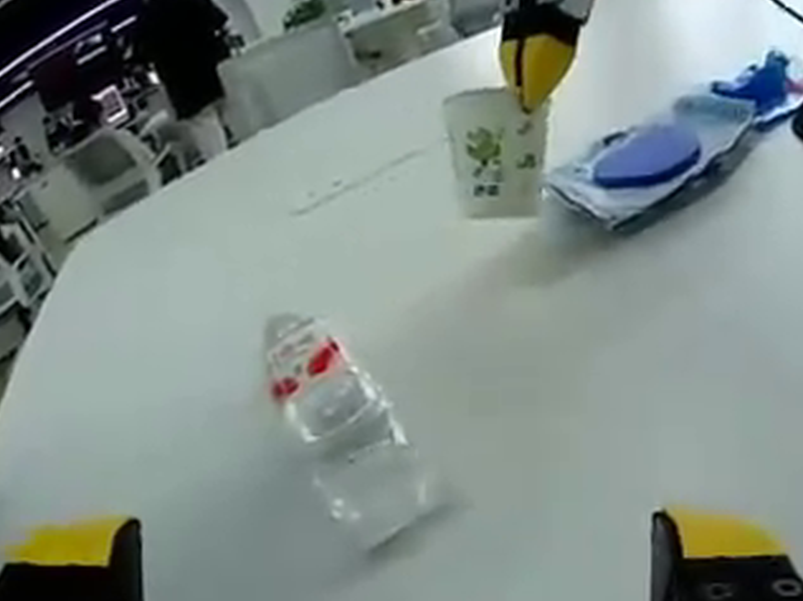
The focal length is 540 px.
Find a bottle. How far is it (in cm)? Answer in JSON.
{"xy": [371, 480], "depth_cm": 22.2}
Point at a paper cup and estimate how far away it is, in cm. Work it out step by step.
Location: (495, 140)
Edge pixels: (452, 153), (543, 153)
Size in the image = 543 - 452 = 91 px
Actual size: about 5.8 cm
Distance = focal length * actual size / size in the image = 540 * 5.8 / 91 = 34.4 cm
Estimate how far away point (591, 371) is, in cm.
26.5
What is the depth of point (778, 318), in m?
0.23
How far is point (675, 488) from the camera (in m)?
0.19
